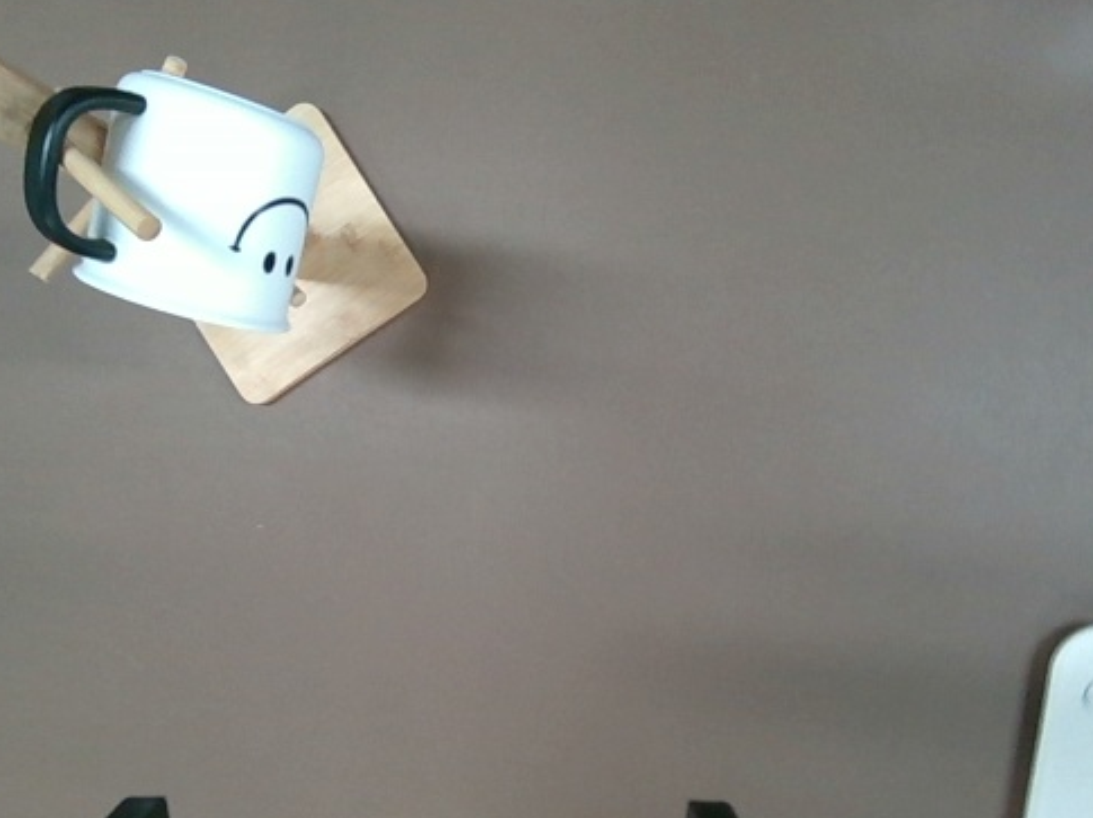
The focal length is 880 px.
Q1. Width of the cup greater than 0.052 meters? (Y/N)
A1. Y.

